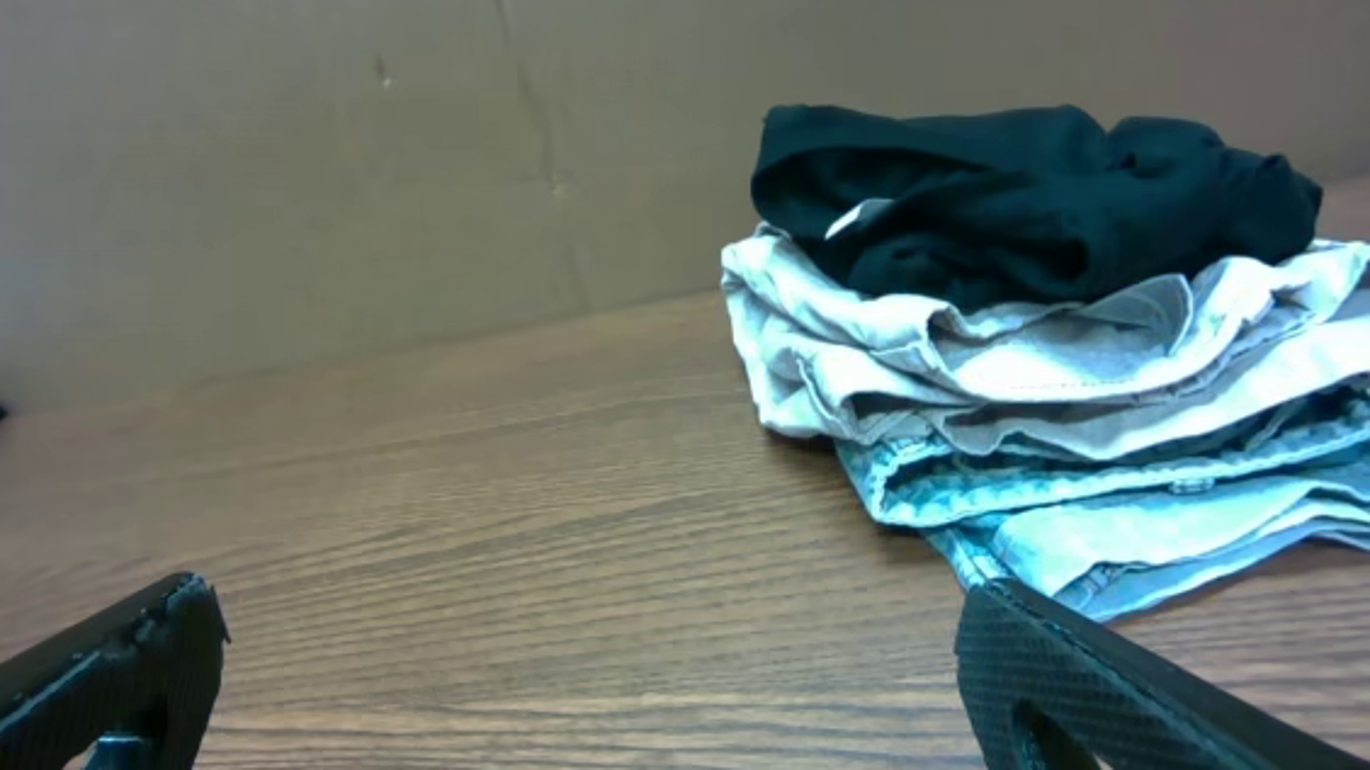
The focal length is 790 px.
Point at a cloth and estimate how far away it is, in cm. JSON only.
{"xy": [873, 367], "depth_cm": 32.2}
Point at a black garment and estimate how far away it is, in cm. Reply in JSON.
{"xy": [1050, 210], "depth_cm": 30.1}
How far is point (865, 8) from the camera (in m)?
0.520
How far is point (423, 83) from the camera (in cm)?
57.4
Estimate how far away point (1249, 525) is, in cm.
27.9
